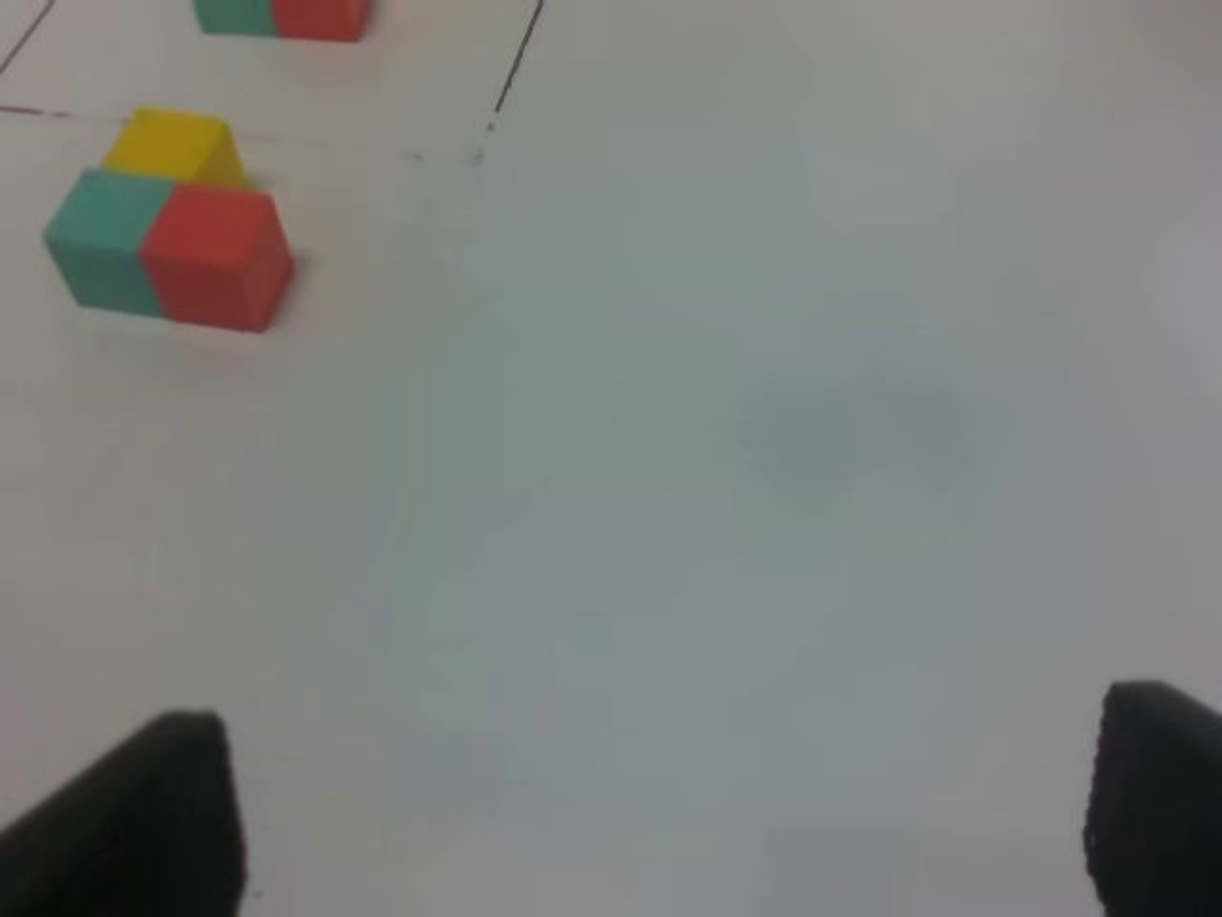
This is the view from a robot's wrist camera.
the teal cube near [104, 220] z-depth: 43 cm
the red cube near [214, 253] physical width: 6 cm
